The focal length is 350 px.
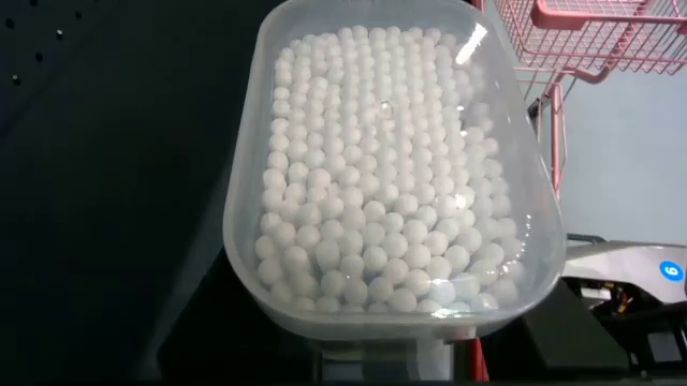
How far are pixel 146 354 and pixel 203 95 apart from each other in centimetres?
16.7

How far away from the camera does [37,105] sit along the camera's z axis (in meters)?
0.252

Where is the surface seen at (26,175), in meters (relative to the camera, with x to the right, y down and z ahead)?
(-0.200, -0.015, 0.223)

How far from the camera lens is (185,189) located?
0.209 metres

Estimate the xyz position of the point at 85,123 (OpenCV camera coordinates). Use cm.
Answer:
(-17.7, -5.2, 24.3)

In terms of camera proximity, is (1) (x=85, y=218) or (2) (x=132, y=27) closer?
(1) (x=85, y=218)

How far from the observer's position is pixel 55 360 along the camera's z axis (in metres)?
0.167

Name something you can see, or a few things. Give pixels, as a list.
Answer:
- pink cart (601, 43)

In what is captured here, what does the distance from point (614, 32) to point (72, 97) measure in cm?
81.6

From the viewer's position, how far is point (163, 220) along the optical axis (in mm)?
200

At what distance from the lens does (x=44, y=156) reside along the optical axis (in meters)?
0.230

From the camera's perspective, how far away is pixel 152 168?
219 millimetres

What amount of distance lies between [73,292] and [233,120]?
5.20 inches

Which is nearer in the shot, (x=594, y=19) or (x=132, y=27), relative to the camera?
(x=132, y=27)

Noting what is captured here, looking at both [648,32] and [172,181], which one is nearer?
[172,181]

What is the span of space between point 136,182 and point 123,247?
4.2 centimetres

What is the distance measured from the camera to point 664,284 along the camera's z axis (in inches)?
33.29

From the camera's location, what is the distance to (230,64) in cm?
26.1
